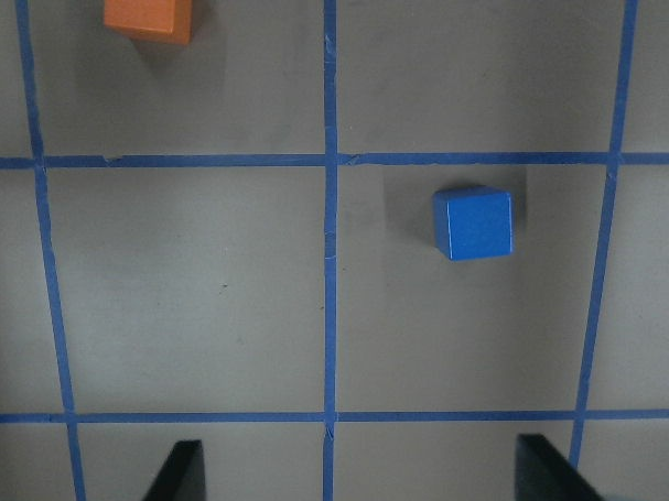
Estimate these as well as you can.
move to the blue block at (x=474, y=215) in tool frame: Right by 10.4 centimeters, then up by 7.2 centimeters, then forward by 23.9 centimeters
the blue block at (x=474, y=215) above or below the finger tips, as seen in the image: Above
